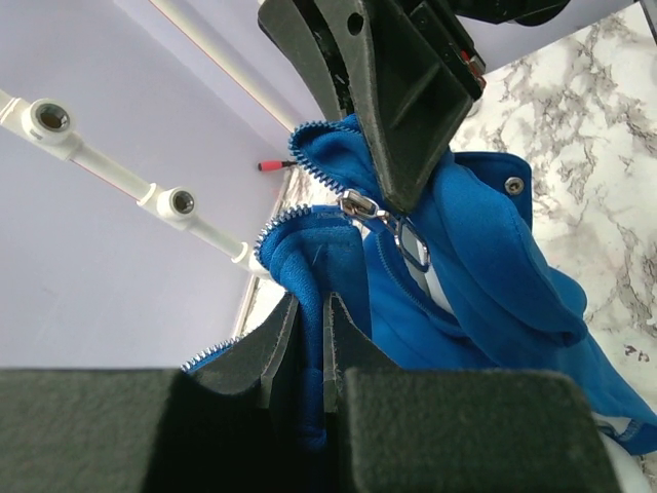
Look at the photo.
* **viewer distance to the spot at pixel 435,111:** 0.187 m
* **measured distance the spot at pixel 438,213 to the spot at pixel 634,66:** 0.557 m
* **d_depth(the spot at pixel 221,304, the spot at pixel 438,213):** 0.641 m
